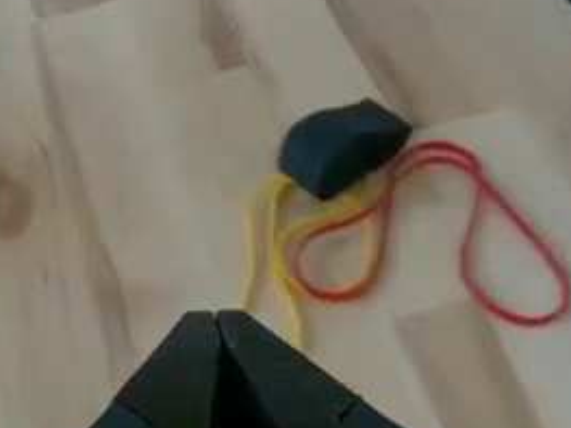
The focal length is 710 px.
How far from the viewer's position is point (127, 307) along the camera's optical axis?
0.786ft

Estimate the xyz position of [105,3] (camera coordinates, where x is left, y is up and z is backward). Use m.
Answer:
(0.085, 0.100, -0.324)

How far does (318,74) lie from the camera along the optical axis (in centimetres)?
30.0

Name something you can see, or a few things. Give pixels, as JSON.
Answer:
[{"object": "thick dark band", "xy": [341, 146]}]

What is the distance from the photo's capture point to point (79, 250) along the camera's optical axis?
0.251 m

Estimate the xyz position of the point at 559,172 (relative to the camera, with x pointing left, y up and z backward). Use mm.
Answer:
(-97, 15, -276)

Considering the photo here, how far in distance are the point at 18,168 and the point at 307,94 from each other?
0.121 meters

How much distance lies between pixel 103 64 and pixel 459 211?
0.522 feet

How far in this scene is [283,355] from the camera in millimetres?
88

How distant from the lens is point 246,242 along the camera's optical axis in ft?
0.838

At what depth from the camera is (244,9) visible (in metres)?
0.322

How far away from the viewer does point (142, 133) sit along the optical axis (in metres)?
0.282

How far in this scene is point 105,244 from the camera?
0.253 metres

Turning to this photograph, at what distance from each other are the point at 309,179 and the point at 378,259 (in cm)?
3.7

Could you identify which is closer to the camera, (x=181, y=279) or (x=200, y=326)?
(x=200, y=326)

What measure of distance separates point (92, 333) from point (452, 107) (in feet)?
0.539

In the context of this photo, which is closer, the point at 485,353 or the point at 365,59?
the point at 485,353

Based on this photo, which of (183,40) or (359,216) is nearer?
(359,216)
